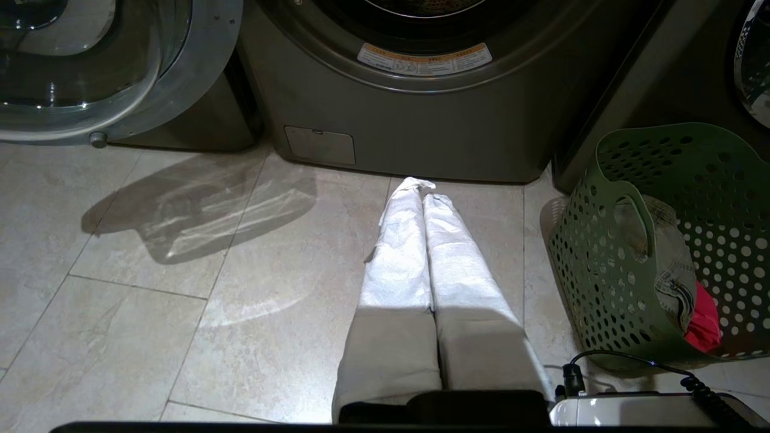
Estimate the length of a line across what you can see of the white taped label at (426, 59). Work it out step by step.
Real size ≈ 23.9 cm
Edge pixels: (358, 60), (492, 59)
Size in pixels = √((492 - 358)² + (60 - 59)²) = 134 px
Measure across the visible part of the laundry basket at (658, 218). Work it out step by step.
Real size ≈ 38.7 cm
Edge pixels: (658, 127), (658, 361)
Size in pixels = 361 - 127 = 234 px
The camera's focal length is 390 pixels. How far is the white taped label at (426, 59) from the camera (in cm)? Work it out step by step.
Depth = focal length · real size / size in pixels = 390 · 23.9 / 134 = 69.6 cm
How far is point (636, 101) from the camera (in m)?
0.69
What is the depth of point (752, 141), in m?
0.68
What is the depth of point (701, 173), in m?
0.71
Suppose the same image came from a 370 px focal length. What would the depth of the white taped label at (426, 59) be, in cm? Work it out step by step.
Depth = focal length · real size / size in pixels = 370 · 23.9 / 134 = 66.0 cm
